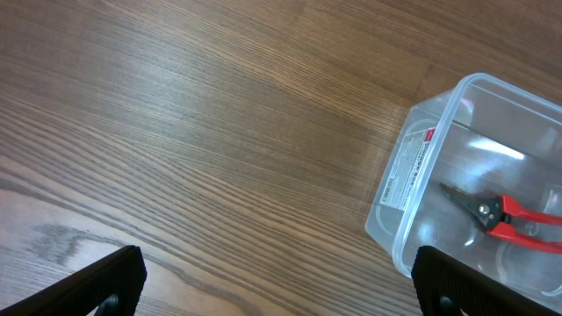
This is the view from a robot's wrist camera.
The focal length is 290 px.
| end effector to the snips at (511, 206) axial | 19.7 centimeters |
